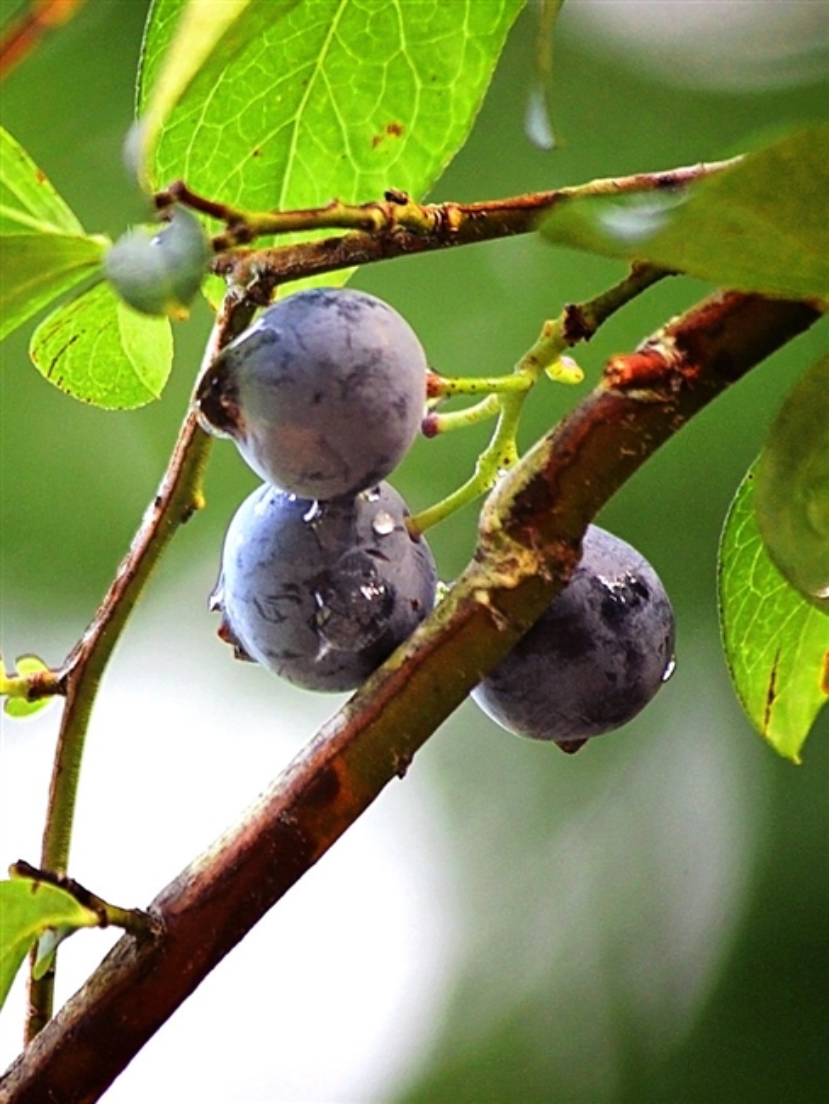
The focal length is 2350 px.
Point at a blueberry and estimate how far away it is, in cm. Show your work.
Location: (320, 393)
Edge pixels: (206, 427), (425, 359)
Size in the image = sqrt((425 - 206)**2 + (427 - 359)**2) = 229 px
Actual size ~ 1.5 cm
Distance = focal length * actual size / size in the image = 2350 * 1.5 / 229 = 15.4 cm
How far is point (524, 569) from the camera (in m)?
0.150
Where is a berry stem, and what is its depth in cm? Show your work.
Location: (107, 634)
Edge pixels: (26, 1036), (230, 298)
Size in the image = sqrt((230 - 26)**2 + (1036 - 298)**2) = 766 px
Actual size ~ 5.0 cm
Distance = focal length * actual size / size in the image = 2350 * 5.0 / 766 = 15.3 cm
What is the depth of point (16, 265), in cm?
14.8
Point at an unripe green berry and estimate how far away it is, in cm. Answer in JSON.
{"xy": [160, 265], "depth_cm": 13.3}
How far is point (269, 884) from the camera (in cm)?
14.6
